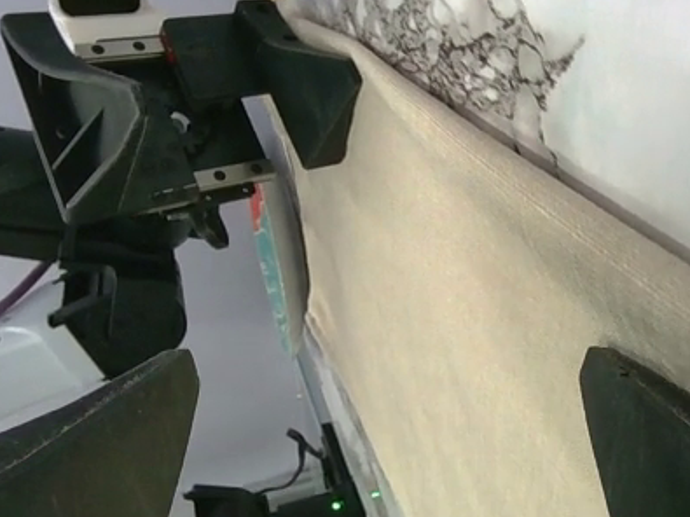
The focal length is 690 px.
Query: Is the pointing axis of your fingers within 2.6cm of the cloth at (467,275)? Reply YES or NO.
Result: NO
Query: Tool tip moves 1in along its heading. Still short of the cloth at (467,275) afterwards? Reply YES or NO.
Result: YES
